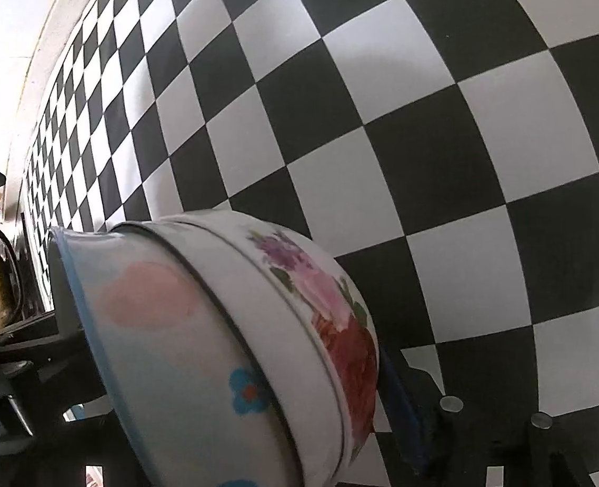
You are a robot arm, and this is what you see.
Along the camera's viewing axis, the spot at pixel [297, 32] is 12.0 centimetres out.
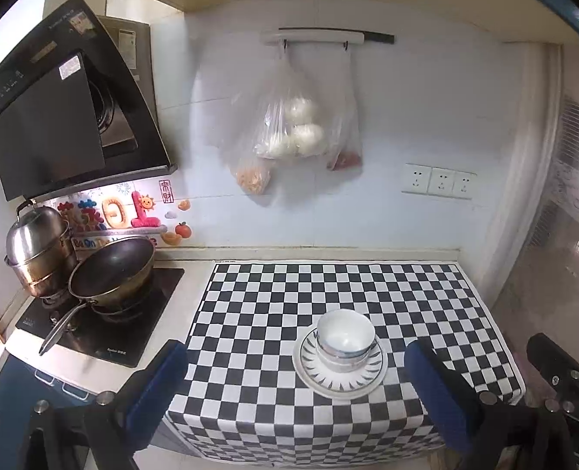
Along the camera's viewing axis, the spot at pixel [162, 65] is 63.7 centimetres out.
